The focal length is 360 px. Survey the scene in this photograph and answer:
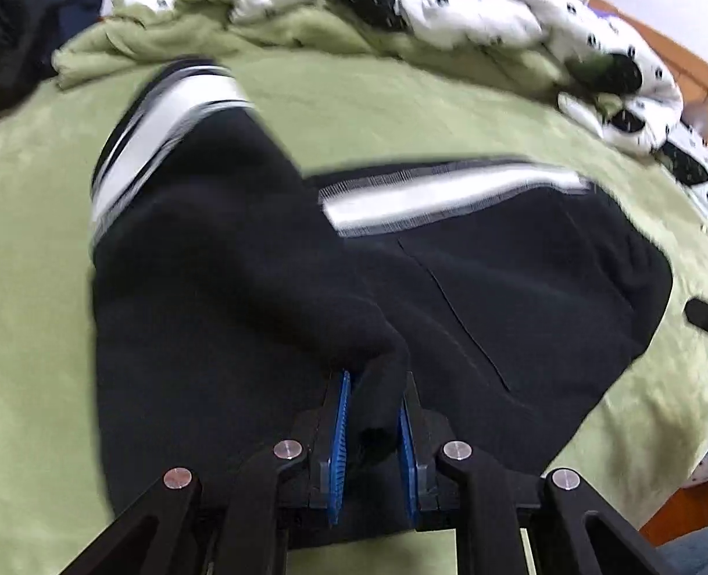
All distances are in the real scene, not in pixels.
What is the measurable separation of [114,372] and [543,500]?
0.213 m

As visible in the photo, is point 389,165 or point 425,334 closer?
point 425,334

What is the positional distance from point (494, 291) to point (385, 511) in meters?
0.170

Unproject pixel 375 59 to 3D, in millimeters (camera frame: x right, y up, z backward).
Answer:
(40, 473, -635)

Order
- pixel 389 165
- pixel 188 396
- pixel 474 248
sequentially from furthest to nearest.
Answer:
pixel 389 165, pixel 474 248, pixel 188 396

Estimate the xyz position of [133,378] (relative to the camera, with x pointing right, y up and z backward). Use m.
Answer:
(-0.124, -0.050, -0.168)

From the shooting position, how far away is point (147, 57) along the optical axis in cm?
52.9

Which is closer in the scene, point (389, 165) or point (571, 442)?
point (571, 442)

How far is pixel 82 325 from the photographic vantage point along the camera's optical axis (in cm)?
20.9

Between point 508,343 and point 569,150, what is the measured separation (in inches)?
19.11

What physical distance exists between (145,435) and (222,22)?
2.463 ft

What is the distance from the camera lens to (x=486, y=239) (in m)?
0.279

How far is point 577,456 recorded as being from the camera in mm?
195

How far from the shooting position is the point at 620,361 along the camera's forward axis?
0.765 feet

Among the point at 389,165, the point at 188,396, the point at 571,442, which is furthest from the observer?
the point at 389,165

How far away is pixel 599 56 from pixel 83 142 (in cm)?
96.3

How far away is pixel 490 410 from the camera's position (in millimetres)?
191

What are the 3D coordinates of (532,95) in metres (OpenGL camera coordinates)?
(0.403, 0.443, -0.659)

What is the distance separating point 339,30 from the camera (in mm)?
592

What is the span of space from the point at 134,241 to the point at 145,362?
6.8cm

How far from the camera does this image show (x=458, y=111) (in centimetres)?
51.6

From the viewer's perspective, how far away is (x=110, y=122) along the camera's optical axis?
15.65 inches

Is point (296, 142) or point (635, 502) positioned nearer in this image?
point (635, 502)
